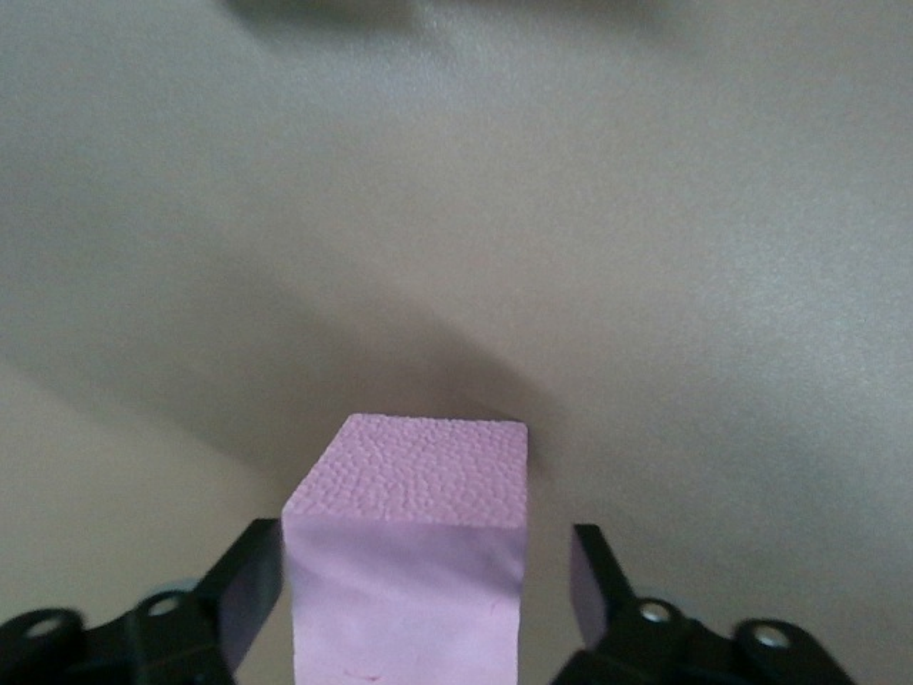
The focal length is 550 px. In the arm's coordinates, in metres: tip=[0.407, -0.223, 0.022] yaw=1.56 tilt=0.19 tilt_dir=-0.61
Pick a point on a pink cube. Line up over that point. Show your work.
Pink cube: at (408, 565)
Where the gripper would land: (426, 557)
Gap right in the image: about 0.001 m
Gap up in the image: about 0.017 m
Image right, in the arm's axes = (cos(yaw), sin(yaw)) = (cos(1.56), sin(1.56)) = (0.011, 1.000)
Image up, in the arm's axes = (-sin(yaw), cos(yaw)) = (-1.000, 0.011)
Move = gap right * image right + gap up * image up = 0.001 * (0.011, 1.000) + 0.017 * (-1.000, 0.011) = (-0.017, 0.001) m
Target = tip + move = (0.407, -0.223) + (-0.017, 0.001) = (0.390, -0.222) m
Distance to move = sqrt((-0.017)^2 + 0.001^2) = 0.017 m
Already lined up (within 0.02 m)? 0.017 < 0.02, so yes
